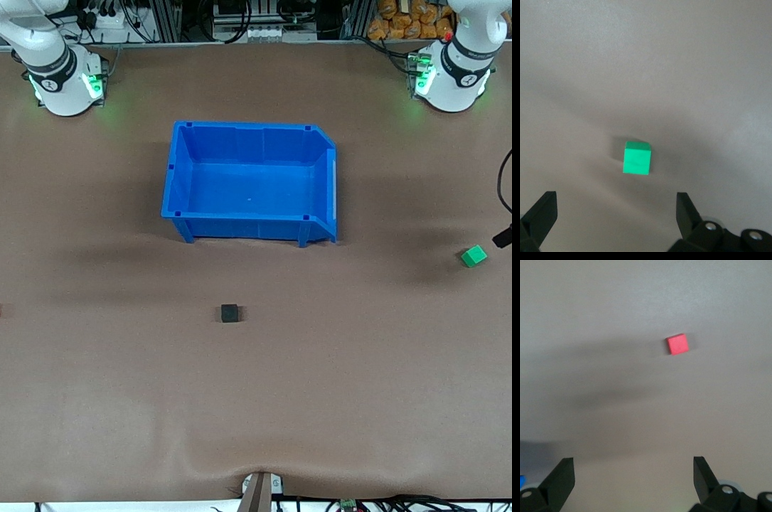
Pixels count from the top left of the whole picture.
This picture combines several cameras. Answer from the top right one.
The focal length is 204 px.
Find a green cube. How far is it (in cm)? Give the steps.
Location: (636, 158)
Edges: (636, 173), (638, 141)
Apparent size = sqrt((638 - 636)^2 + (173 - 141)^2) = 32 px
Real size ≈ 4.2 cm
Depth = focal length * real size / apparent size = 204 * 4.2 / 32 = 26.8 cm
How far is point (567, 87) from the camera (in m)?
0.261
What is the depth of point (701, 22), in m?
0.236
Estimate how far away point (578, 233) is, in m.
0.304
